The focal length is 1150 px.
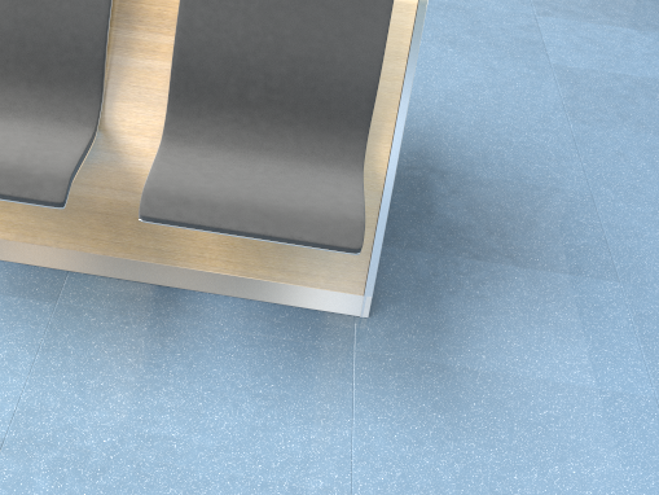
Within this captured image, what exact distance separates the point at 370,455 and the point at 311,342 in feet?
1.29

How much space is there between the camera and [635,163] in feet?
12.9

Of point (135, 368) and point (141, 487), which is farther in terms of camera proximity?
point (135, 368)

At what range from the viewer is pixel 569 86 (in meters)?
4.37

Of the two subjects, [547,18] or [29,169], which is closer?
[29,169]

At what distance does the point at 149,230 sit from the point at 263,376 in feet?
1.64

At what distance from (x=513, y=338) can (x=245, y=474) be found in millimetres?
895

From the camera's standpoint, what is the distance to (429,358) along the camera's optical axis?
2.84 m

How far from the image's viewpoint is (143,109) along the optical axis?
9.20ft

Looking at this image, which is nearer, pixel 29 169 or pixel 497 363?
pixel 29 169

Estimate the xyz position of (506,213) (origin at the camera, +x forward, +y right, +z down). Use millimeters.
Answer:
(3505, 523, -101)

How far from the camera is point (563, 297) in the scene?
317 centimetres

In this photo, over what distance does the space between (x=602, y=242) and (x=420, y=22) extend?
1.03m

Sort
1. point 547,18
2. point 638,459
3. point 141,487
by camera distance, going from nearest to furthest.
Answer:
point 141,487, point 638,459, point 547,18

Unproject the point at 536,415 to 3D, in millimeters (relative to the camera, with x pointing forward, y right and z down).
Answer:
(2734, 479, 392)

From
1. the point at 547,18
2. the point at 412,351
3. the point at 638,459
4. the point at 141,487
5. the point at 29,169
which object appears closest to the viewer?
the point at 141,487

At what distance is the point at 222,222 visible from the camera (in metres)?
2.47

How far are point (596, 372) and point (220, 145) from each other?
3.54 ft

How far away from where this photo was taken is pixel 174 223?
2473 millimetres

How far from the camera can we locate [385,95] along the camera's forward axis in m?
2.82

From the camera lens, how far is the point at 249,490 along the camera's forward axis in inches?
92.9

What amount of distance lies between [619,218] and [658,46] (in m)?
1.52

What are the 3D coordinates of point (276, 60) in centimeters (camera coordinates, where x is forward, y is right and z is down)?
(272, -13, -44)
